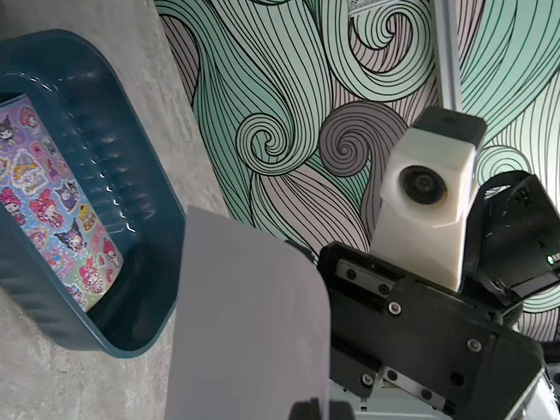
Prompt: If I'm looking through this camera, how far away is the point at (x=385, y=233)? Round it. Say it as you would aloud.
Response: Twenty-one centimetres

Prompt: If I'm looking through this camera, how far away is the point at (x=161, y=287)? Round it. Say it as you would aloud.
Response: Forty-one centimetres

Prompt: If I'm looking through this camera, how far away is the point at (x=266, y=173)? Round it. Say it as you would aloud.
Response: Seventy-two centimetres

Prompt: If I'm looking through this camera, how far away is the point at (x=129, y=269)? Round it. Say it as you would aloud.
Response: Forty-two centimetres

